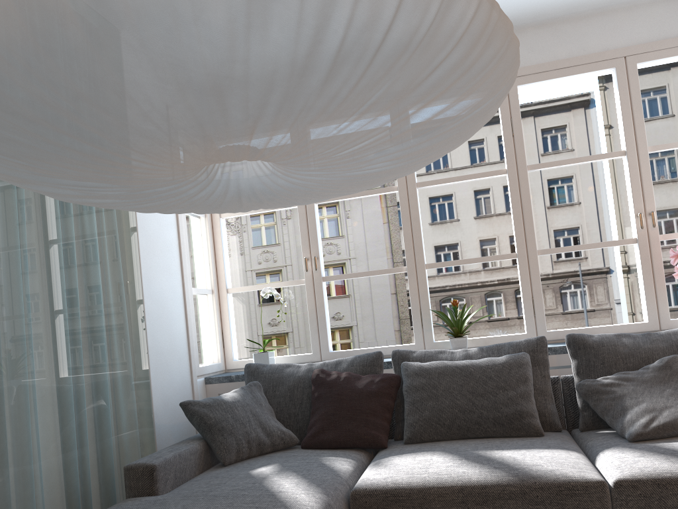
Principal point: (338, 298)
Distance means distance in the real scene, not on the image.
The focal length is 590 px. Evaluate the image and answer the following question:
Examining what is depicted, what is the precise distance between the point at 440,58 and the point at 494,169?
192 feet

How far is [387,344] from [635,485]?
191 feet

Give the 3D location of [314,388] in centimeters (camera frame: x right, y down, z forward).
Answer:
(-13, 48, 314)

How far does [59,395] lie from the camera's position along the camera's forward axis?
2.45 metres

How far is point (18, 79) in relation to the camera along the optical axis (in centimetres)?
100

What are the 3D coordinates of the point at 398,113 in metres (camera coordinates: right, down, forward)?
(0.13, -0.39, 1.24)

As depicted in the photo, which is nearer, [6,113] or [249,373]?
[6,113]

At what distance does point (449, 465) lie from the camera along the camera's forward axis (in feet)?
7.83

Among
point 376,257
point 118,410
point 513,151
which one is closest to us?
point 118,410

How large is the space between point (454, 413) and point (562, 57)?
2.32 m

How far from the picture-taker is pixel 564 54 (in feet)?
11.8

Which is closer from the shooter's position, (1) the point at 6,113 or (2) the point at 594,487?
(1) the point at 6,113

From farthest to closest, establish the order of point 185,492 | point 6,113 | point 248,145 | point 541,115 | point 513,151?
point 541,115
point 513,151
point 185,492
point 248,145
point 6,113

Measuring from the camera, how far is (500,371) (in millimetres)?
2885

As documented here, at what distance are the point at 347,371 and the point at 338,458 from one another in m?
0.59

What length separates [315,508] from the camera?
2053 mm

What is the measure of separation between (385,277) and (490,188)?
13565 millimetres

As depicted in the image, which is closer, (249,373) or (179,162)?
(179,162)

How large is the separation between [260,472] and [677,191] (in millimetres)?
52718

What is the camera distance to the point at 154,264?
3.31 meters

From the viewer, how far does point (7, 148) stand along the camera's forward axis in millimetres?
1235

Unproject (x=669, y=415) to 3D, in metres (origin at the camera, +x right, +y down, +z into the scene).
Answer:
(1.39, 0.49, 2.46)

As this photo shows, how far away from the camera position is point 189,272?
3683 millimetres
